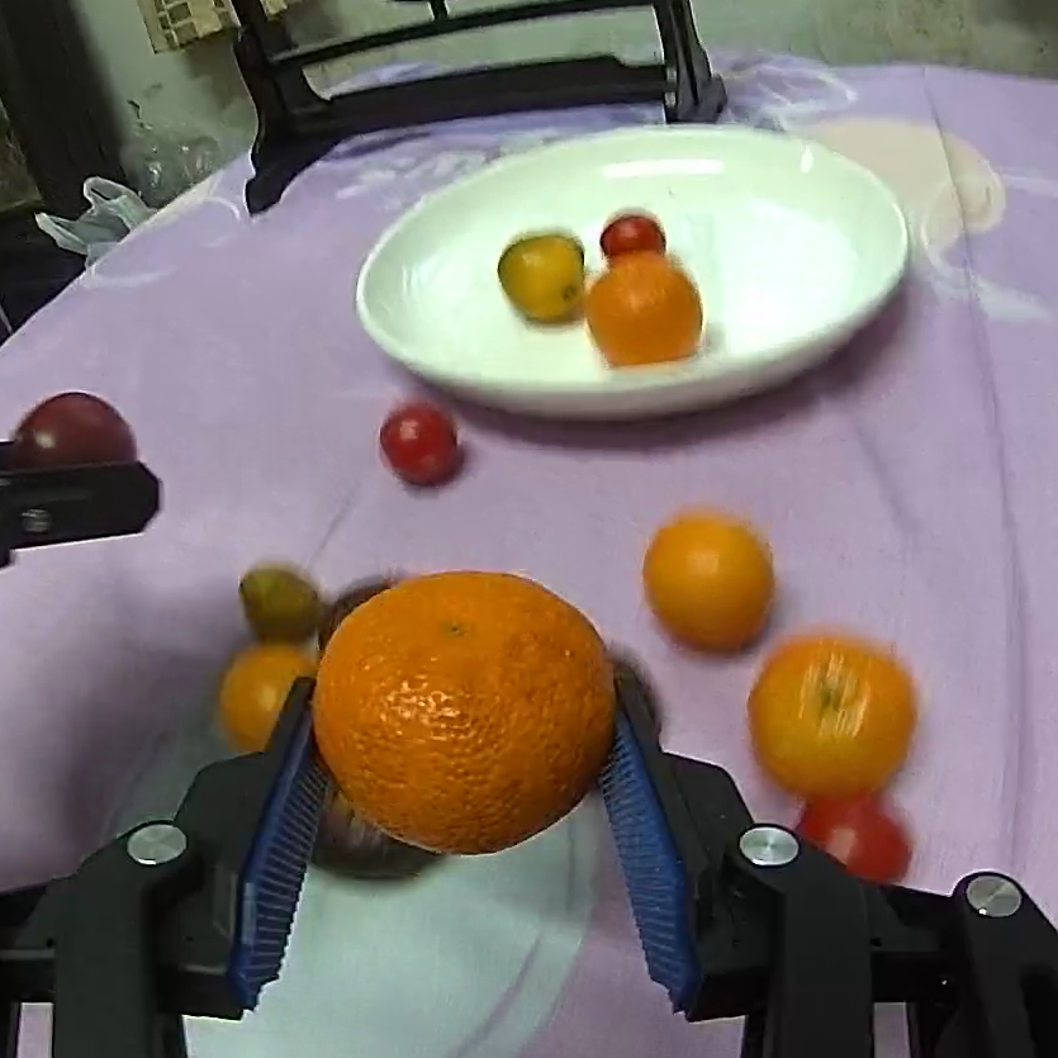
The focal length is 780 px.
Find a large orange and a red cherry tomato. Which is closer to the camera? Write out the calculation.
Large orange: pixel (464, 697), depth ~ 9.7 cm
Red cherry tomato: pixel (422, 445), depth ~ 28.1 cm
Comparison: 9.7 < 28.1
Answer: large orange
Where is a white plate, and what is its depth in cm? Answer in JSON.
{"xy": [795, 245], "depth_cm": 33.7}
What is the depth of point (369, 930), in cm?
17.9
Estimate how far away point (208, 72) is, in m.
1.33
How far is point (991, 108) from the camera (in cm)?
38.3
